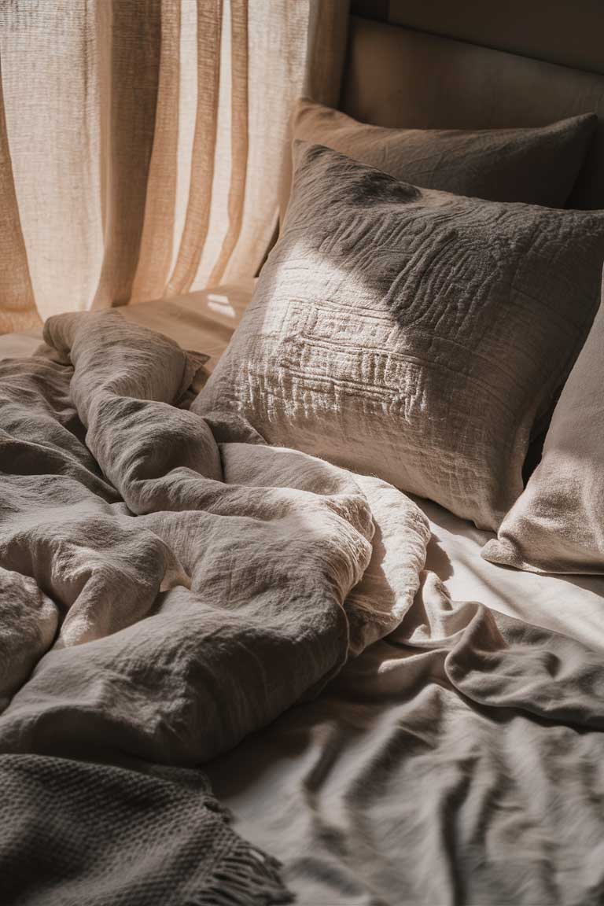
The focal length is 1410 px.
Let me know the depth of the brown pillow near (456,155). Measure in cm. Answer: 277.1 cm
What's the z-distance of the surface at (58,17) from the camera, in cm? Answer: 315.2 cm
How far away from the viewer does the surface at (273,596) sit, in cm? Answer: 199.4 cm
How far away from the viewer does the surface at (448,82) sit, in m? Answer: 3.010 m
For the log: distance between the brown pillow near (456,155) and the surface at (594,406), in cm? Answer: 77.8 cm
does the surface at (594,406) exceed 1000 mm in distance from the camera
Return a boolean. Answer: true
